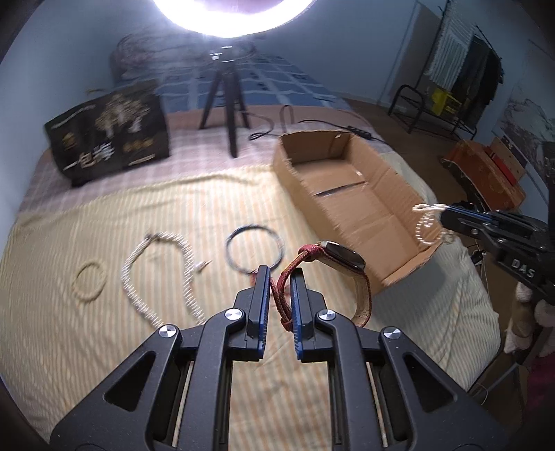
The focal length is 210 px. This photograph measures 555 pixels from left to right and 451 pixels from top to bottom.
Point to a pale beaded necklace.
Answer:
(158, 274)

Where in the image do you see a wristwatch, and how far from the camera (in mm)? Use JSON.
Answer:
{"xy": [342, 257], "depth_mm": 112}

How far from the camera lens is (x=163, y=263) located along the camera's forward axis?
229 mm

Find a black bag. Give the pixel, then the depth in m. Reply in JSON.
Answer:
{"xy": [108, 132], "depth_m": 0.249}

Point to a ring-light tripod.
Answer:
(229, 104)

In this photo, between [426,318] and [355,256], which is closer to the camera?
[355,256]

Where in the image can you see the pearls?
[427,226]

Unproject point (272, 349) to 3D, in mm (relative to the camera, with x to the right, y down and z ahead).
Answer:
(-6, 135, 193)

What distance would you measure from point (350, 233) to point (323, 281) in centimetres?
8.4

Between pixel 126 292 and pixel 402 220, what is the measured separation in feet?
1.36

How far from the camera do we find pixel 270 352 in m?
0.19

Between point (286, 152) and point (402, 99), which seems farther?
point (402, 99)

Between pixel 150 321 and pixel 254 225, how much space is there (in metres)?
0.18

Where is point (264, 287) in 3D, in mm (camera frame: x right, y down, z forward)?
(-6, 32, 98)

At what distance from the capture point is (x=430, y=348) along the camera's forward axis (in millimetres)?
201

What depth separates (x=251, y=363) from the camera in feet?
0.59

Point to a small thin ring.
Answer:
[89, 281]

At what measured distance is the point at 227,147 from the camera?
0.39 m

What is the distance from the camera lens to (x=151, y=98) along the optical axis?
0.26 m

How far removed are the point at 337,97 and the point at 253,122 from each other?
18.71 inches

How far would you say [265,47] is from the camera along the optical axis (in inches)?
46.56

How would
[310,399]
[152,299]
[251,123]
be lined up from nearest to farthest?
1. [310,399]
2. [152,299]
3. [251,123]

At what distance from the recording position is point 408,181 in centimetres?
40.4
